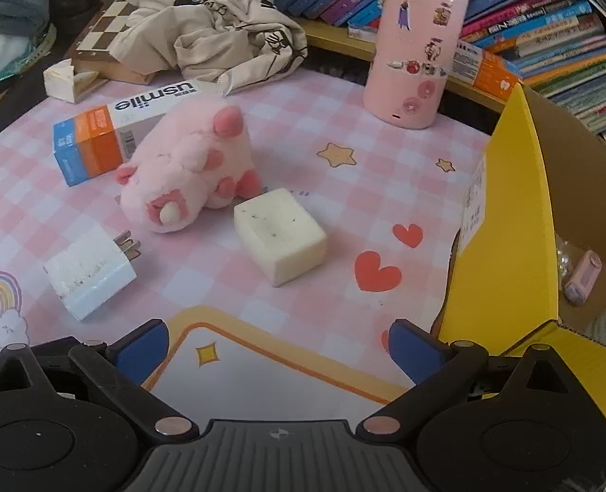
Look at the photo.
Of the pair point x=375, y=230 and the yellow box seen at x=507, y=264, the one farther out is point x=375, y=230.
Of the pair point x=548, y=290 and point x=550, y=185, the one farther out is point x=550, y=185.
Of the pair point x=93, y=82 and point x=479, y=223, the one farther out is point x=93, y=82.
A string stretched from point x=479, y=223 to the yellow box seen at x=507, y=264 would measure 3.1 inches.
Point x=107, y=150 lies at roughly 10.3 inches from the camera.
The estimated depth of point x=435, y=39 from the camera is 10.8 inches.
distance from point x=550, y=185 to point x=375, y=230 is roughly 6.6 inches
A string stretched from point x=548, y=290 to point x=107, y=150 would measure 12.3 inches.
